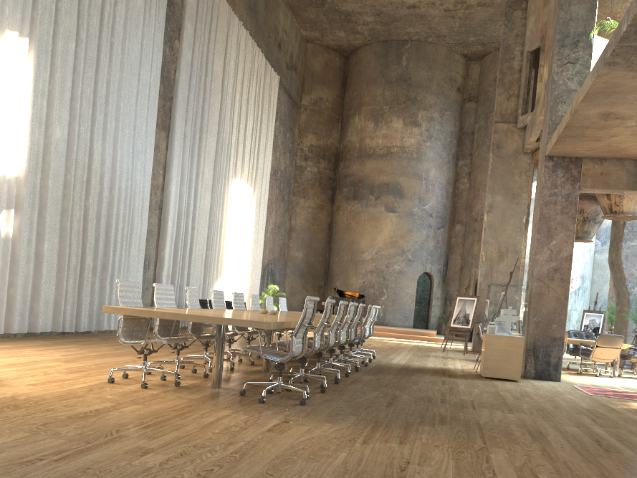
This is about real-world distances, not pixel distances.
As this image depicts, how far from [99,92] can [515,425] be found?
9.27 meters

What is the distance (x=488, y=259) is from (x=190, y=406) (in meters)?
14.0

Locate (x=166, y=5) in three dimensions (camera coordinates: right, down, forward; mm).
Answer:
(-3244, -4939, 14110)

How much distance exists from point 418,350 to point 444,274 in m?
10.2

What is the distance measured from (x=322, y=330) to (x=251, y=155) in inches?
538

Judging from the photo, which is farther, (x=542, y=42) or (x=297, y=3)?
(x=297, y=3)

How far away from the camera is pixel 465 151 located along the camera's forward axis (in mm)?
26758

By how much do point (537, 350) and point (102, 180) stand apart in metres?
8.38

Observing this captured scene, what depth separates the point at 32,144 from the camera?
982 centimetres

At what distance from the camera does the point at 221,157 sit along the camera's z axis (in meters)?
17.6

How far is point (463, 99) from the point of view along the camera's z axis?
26970mm

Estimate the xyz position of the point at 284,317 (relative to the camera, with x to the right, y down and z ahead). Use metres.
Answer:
(-0.39, 0.91, 7.23)

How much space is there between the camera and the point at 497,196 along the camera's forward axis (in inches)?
710

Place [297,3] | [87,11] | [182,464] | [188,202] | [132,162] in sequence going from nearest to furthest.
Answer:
[182,464] → [87,11] → [132,162] → [188,202] → [297,3]

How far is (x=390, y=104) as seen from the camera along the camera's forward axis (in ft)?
84.0

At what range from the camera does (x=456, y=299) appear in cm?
1656

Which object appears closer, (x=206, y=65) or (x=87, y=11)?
(x=87, y=11)

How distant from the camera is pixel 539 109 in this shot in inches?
603

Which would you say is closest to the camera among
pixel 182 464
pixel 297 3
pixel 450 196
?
pixel 182 464

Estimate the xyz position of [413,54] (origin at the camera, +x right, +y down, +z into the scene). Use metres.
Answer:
(3.69, -7.12, 25.70)

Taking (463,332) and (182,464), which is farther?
(463,332)

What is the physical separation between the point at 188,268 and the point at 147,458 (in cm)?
1261

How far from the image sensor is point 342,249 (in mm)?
25946
